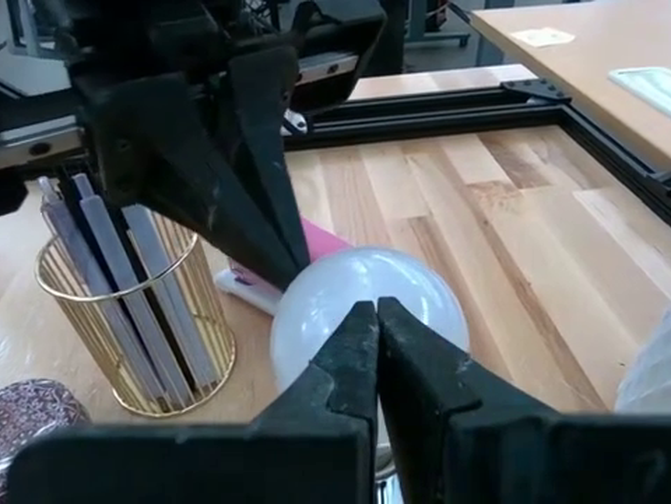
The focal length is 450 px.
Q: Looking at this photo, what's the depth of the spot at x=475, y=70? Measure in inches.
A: 23.7 inches
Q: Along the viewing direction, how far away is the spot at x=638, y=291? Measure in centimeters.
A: 30.9 centimeters
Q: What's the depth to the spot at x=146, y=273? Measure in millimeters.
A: 248 millimeters
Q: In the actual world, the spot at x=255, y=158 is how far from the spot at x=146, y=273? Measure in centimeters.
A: 13.2 centimeters
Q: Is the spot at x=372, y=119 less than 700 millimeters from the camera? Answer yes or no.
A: yes
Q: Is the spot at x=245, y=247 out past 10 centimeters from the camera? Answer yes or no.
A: yes
